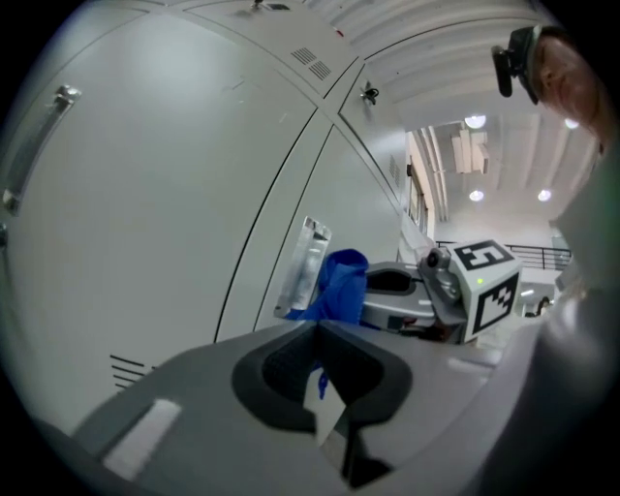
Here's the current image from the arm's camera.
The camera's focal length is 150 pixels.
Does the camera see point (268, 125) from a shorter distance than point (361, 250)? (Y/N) Y.
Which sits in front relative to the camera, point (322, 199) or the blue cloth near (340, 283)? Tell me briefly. Looks like the blue cloth near (340, 283).
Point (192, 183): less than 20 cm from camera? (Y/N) Y.
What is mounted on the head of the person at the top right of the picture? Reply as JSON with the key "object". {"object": "black headset or head-mounted device"}
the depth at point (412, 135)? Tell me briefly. Maybe 248 cm.
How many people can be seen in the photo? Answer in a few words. One person
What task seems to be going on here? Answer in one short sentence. Someone seems to be using hand-held grippers to handle a blue cloth by a metal locker, perhaps to wipe it or open its door.
